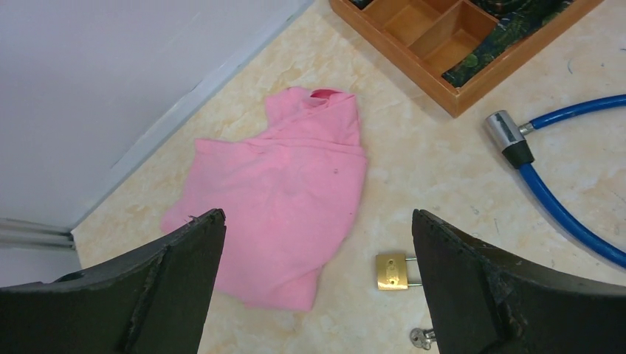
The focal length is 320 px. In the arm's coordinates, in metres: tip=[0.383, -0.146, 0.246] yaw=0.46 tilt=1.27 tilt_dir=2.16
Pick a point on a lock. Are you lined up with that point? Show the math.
Lock: at (392, 276)
Spot straight below the gripper: (399, 264)
Gap right in the picture ~ -0.009 m
Gap up in the picture ~ -0.011 m
Picture right, in the arm's axes = (cos(yaw), sin(yaw)) = (cos(0.46), sin(0.46)) = (0.896, 0.444)
Picture up, in the arm's axes = (-sin(yaw), cos(yaw)) = (-0.444, 0.896)
Move = gap right * picture right + gap up * picture up = -0.009 * (0.896, 0.444) + (-0.011) * (-0.444, 0.896) = (-0.003, -0.014) m
Goal = tip + move = (0.383, -0.146) + (-0.003, -0.014) = (0.380, -0.160) m
Distance to move = sqrt((-0.003)**2 + (-0.014)**2) = 0.014 m
Lined up (within 0.02 m)? 0.014 < 0.02, so yes
